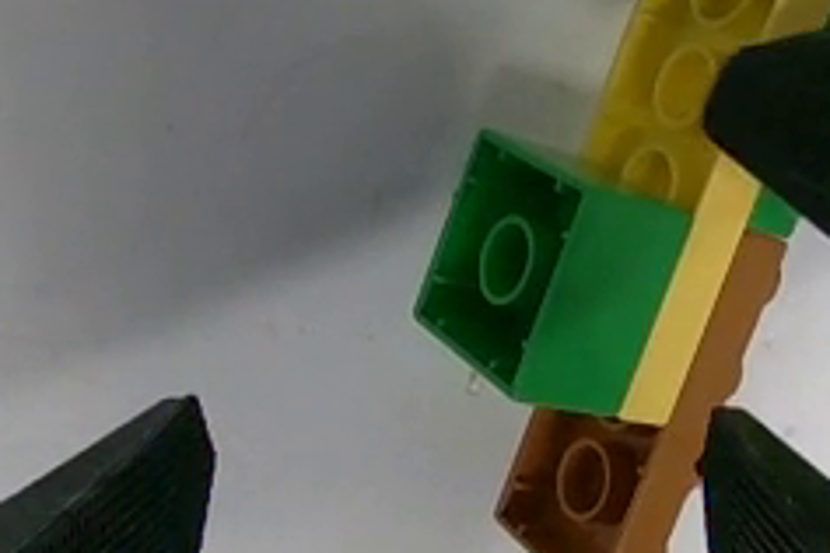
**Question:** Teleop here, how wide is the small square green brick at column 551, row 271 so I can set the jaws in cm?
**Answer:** 3.2 cm

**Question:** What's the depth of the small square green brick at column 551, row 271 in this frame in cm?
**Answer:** 18.6 cm

